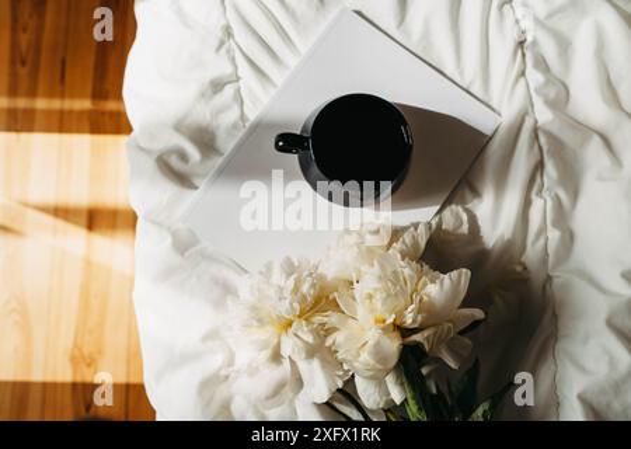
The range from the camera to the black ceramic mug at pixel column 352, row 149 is 1.01 m.
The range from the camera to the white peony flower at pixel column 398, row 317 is 0.89 m.
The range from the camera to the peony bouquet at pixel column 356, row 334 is 0.89 m.
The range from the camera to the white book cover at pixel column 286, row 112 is 1.10 m.
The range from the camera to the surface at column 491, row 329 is 1.08 m.
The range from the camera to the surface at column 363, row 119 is 1.02 m.
